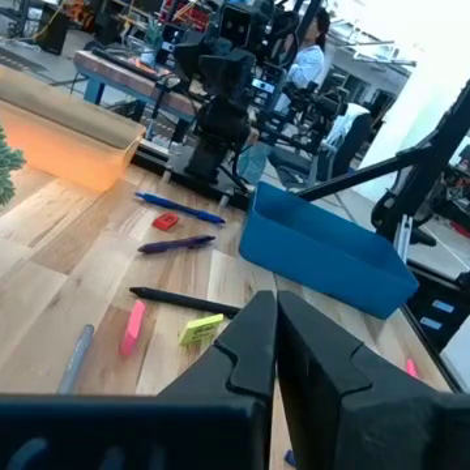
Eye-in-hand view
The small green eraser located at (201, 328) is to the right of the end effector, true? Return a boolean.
False
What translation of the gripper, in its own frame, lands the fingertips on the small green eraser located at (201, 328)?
Left 4.9 cm, down 15.2 cm, forward 23.7 cm
